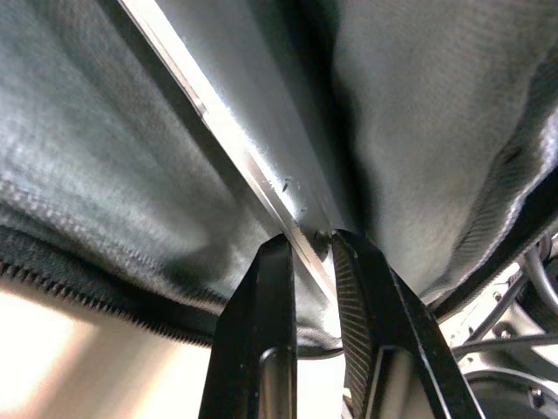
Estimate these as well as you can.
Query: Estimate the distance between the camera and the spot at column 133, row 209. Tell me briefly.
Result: It's roughly 7.5 centimetres from the lens.
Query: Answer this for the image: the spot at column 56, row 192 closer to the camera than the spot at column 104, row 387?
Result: Yes.
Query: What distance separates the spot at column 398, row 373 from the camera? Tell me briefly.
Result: I'd estimate 6.1 centimetres.
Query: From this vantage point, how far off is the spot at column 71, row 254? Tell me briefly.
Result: 7.2 centimetres from the camera.
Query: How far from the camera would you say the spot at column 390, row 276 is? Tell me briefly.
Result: It's 7.3 centimetres away.
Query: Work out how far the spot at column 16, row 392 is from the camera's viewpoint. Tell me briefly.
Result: Roughly 7.4 centimetres.
